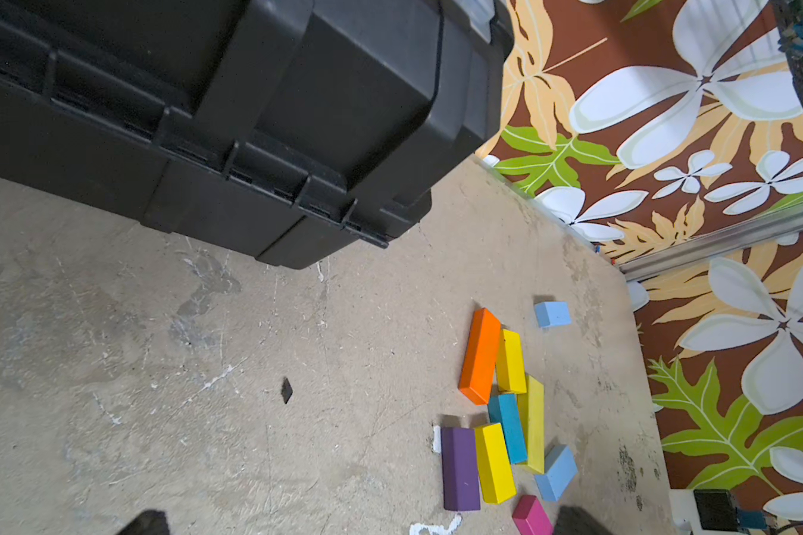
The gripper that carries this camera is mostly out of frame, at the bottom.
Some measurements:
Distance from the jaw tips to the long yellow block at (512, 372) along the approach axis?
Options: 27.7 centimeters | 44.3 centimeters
27.7 centimeters
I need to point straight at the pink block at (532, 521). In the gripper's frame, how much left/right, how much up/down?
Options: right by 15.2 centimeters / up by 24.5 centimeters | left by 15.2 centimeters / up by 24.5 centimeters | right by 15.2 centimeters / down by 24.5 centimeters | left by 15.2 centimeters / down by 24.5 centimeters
right by 15.2 centimeters / down by 24.5 centimeters
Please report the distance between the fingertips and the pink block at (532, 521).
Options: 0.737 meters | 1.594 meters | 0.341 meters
0.341 meters
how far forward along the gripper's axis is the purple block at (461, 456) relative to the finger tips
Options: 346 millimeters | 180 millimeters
180 millimeters
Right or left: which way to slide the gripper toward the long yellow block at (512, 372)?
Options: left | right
right
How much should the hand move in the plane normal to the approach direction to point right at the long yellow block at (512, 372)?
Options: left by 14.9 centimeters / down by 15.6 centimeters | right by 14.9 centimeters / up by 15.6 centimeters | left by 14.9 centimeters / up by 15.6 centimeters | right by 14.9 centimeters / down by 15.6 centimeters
right by 14.9 centimeters / down by 15.6 centimeters
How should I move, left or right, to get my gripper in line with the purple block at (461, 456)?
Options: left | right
right
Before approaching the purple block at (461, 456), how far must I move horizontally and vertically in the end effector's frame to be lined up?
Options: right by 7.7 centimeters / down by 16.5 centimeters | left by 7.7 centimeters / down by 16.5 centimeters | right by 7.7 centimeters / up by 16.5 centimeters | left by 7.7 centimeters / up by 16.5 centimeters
right by 7.7 centimeters / down by 16.5 centimeters
